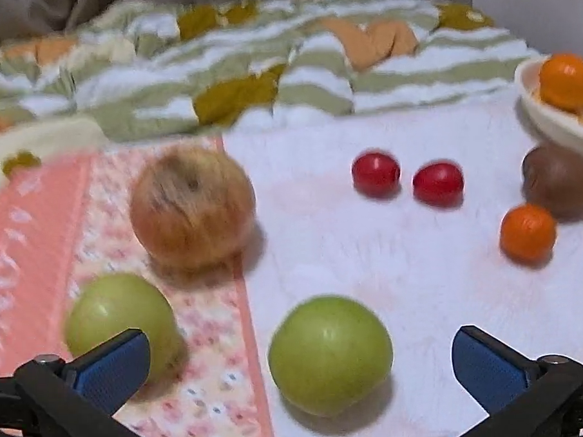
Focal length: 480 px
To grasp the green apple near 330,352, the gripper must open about 5.1 centimetres.
